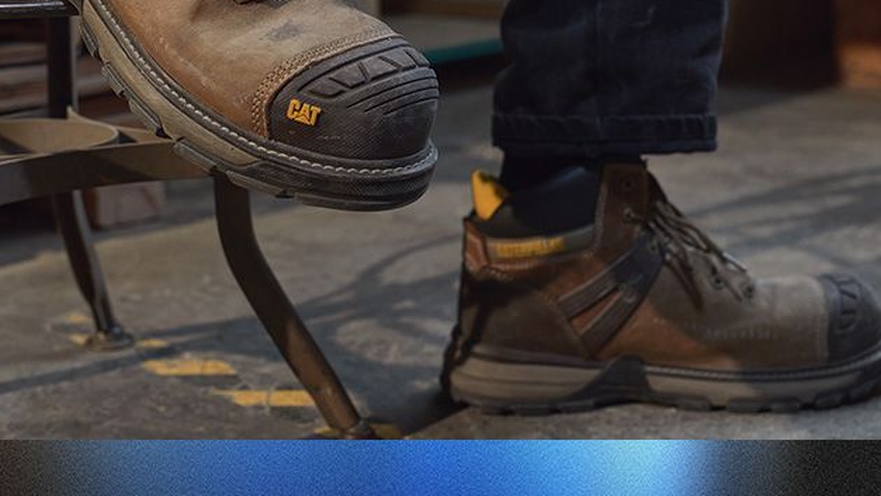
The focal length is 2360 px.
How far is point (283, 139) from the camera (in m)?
1.321
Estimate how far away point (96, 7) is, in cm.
138.7
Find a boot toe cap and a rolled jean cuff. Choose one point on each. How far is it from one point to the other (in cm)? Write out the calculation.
Boot toe cap: at (359, 104), depth ≈ 130.9 cm
Rolled jean cuff: at (603, 134), depth ≈ 162.7 cm
Gap in the image plane ≈ 18.3 cm
Depth gap = 162.7 - 130.9 = 31.8 cm
Straight-line distance = √(gap in the image plane² + depth gap²) = √(18.3² + 31.8²) = 36.7 cm
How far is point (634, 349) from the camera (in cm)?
166.5
